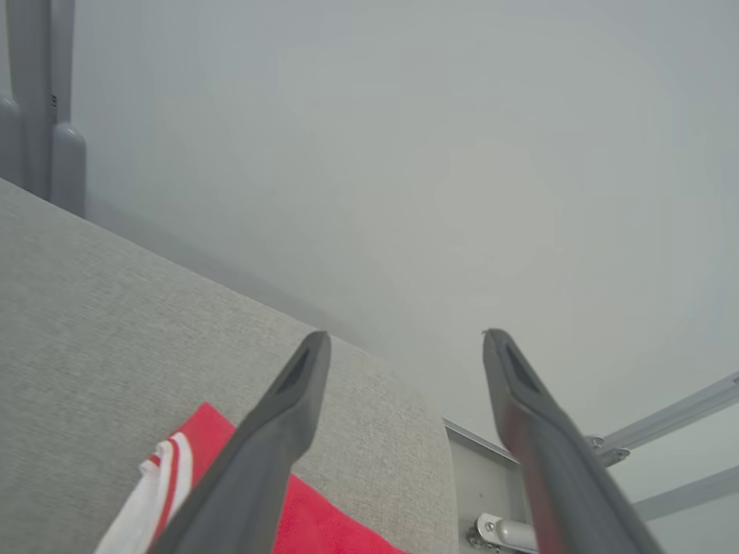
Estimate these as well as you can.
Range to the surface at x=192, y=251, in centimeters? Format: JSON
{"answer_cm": 59.2}
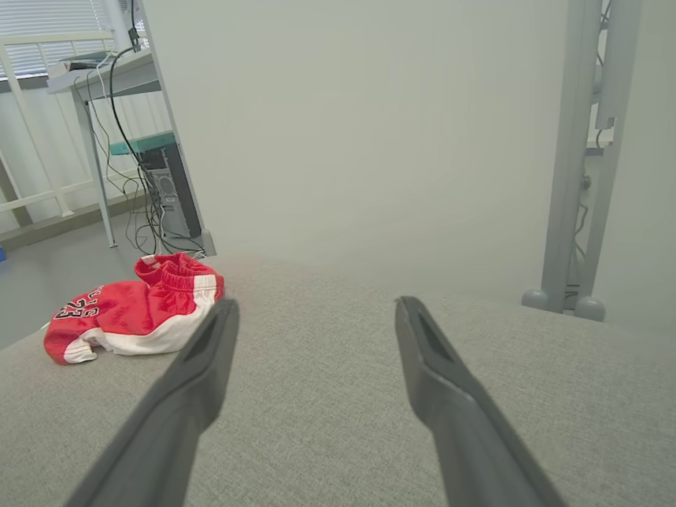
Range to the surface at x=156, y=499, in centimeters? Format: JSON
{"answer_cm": 5.6}
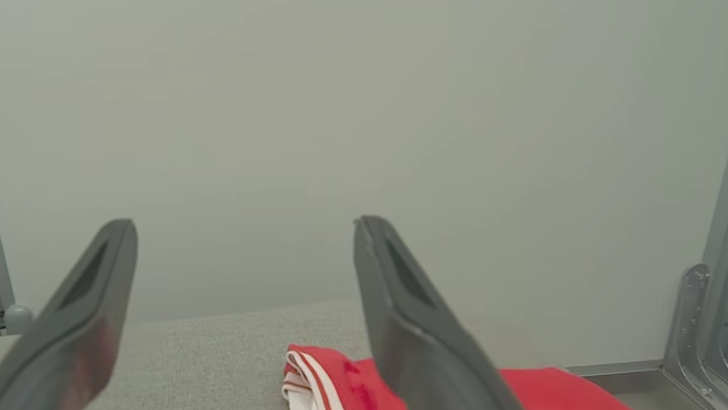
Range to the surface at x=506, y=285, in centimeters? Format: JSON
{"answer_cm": 81.2}
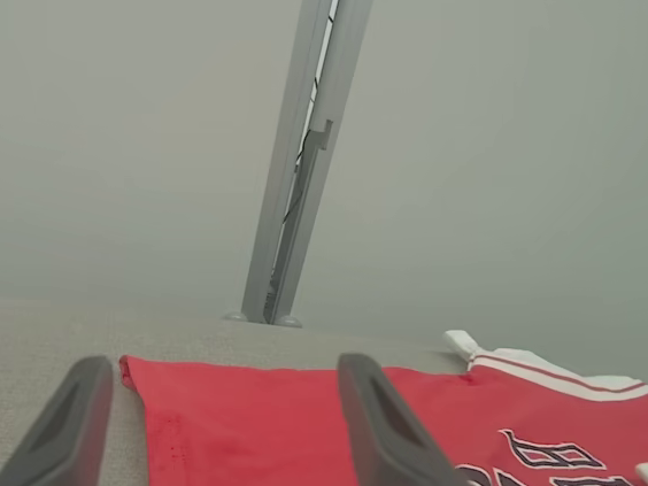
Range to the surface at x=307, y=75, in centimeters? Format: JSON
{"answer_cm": 66.3}
